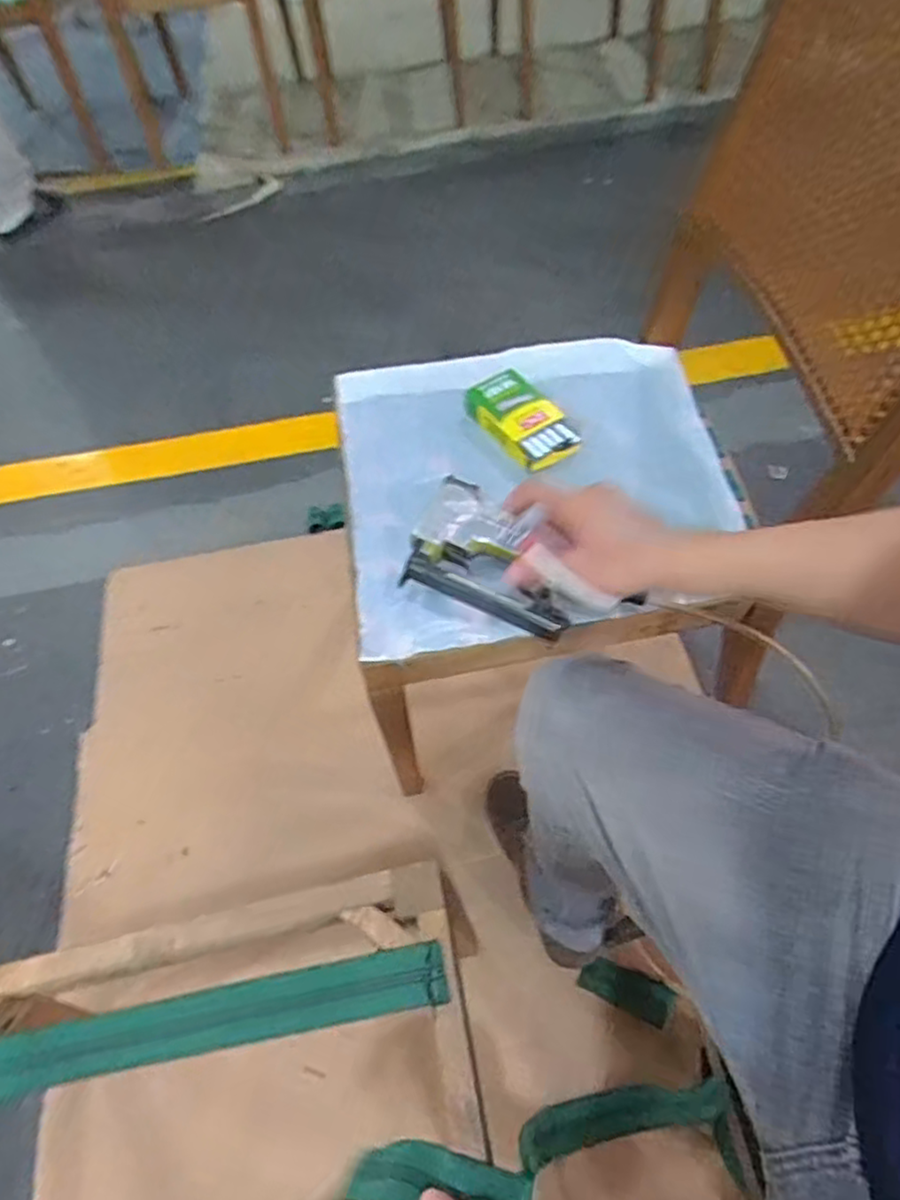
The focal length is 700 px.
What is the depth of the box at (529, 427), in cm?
86.3
